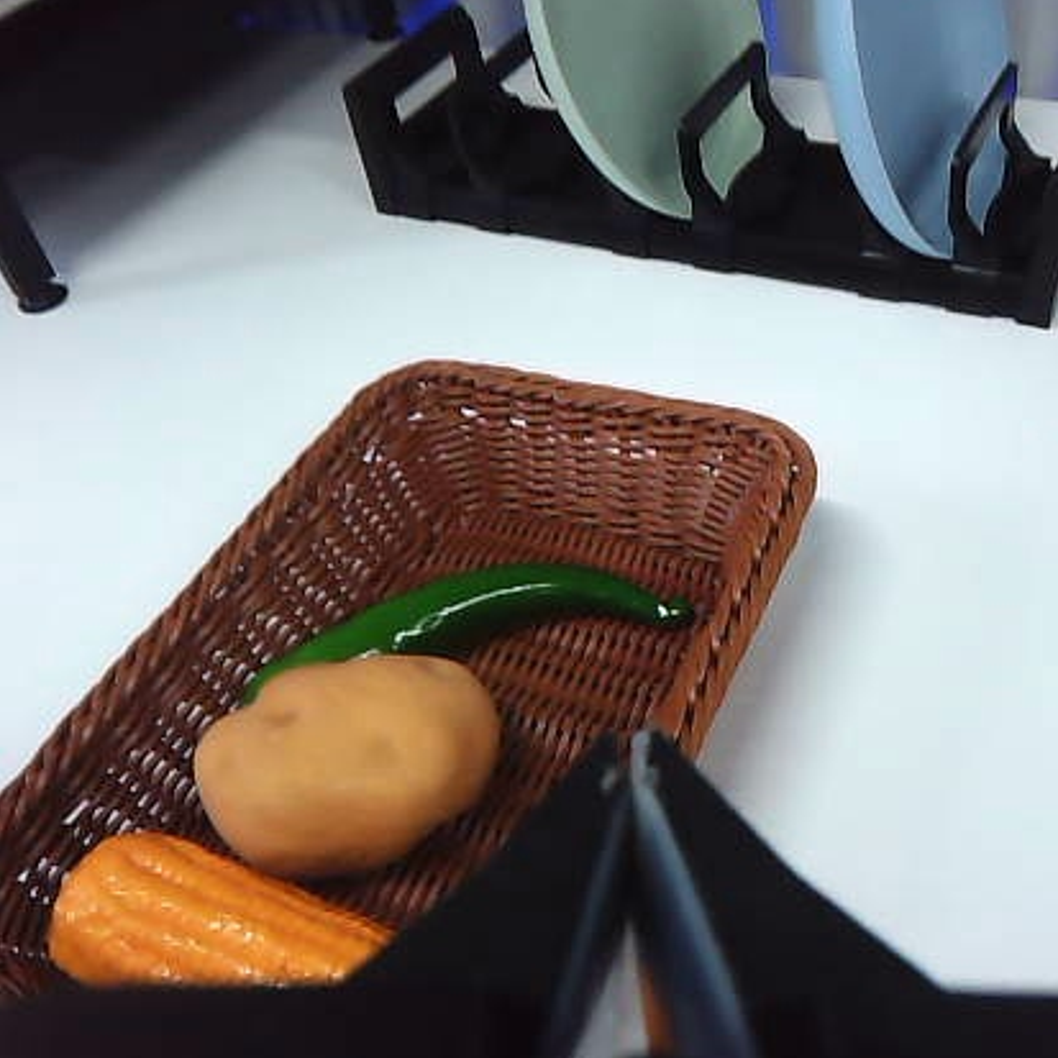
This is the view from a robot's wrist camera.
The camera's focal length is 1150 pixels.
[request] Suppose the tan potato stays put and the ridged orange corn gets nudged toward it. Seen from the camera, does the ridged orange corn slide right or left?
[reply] right
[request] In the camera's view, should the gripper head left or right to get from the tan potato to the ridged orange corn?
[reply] left
